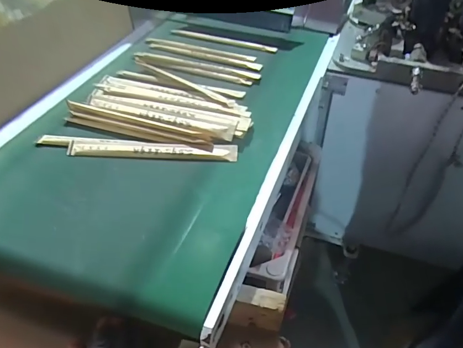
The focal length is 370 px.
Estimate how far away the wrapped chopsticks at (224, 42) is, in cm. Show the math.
Opposite edges: (171, 30), (278, 51)
Actual size ≈ 22.7 cm
Size in pixels = √((278 - 171)² + (51 - 30)²) = 109 px
Depth = focal length × actual size / size in pixels = 370 × 22.7 / 109 = 77.1 cm
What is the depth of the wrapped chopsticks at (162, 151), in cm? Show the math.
Opposite edges: (68, 149), (237, 153)
Actual size ≈ 24.0 cm
Size in pixels = √((237 - 68)² + (153 - 149)²) = 169 px
Depth = focal length × actual size / size in pixels = 370 × 24.0 / 169 = 52.5 cm
